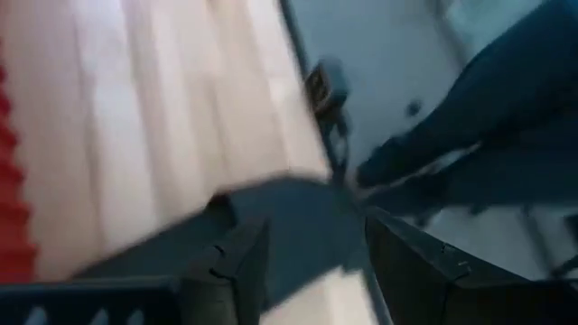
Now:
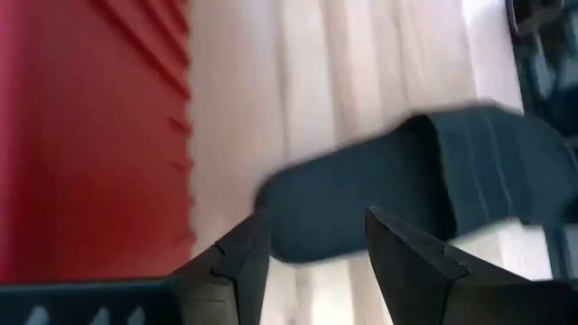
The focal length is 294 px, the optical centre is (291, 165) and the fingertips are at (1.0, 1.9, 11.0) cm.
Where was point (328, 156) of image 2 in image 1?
[157, 237]
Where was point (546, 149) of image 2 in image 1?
[343, 206]
